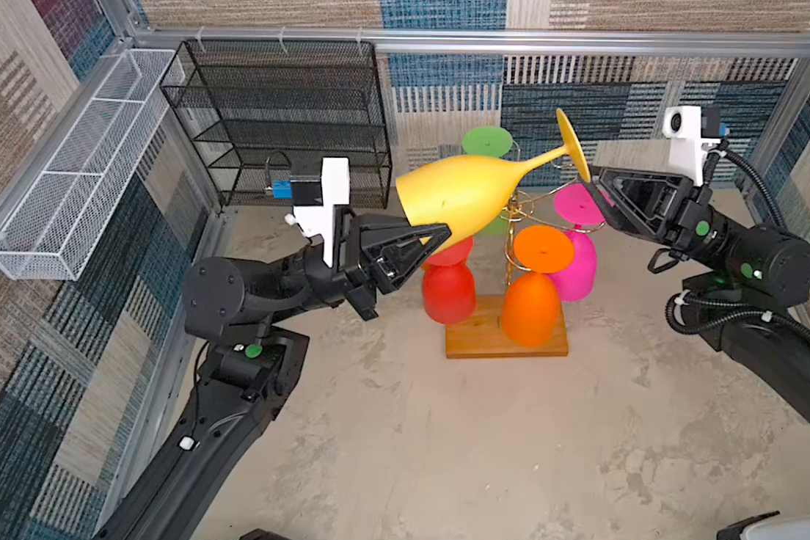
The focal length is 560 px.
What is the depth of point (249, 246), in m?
1.144
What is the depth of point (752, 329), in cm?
56.0
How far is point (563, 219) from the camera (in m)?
0.722
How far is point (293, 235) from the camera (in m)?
1.168
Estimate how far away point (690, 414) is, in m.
0.912
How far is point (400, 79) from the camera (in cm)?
106.3
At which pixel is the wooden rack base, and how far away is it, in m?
(482, 334), 0.993 m
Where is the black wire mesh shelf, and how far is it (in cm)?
(240, 108), 109.9 cm
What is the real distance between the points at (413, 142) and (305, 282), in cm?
70.6
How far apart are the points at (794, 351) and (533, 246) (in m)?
0.299
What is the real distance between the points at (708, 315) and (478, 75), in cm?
64.8
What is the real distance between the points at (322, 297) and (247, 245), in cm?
70.5
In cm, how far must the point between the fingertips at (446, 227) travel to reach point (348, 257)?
9.3
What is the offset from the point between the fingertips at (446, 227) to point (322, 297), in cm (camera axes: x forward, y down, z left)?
0.2, 6.5, 11.5
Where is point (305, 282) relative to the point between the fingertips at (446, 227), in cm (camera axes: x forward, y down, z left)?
-0.6, 5.0, 12.8
